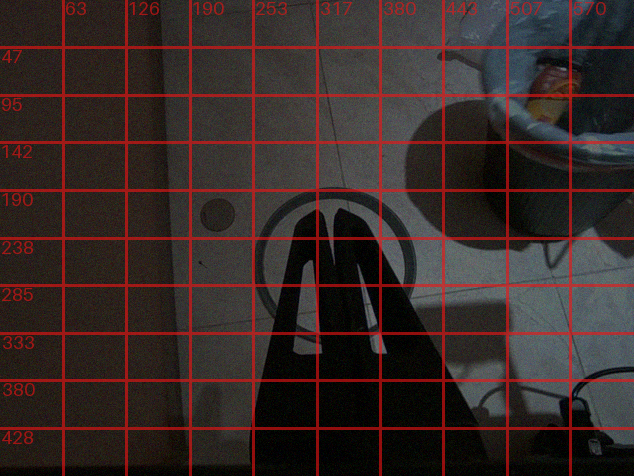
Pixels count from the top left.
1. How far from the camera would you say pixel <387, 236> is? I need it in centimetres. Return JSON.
{"answer_cm": 72.6}
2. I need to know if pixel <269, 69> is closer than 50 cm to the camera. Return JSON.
{"answer": false}
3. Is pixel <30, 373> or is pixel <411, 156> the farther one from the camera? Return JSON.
{"answer": "pixel <411, 156>"}
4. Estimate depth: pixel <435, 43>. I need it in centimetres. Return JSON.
{"answer_cm": 85.9}
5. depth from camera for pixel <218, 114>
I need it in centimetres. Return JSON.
{"answer_cm": 79.0}
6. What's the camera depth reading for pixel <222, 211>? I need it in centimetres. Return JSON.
{"answer_cm": 72.9}
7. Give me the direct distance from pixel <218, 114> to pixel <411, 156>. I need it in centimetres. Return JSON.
{"answer_cm": 35.8}
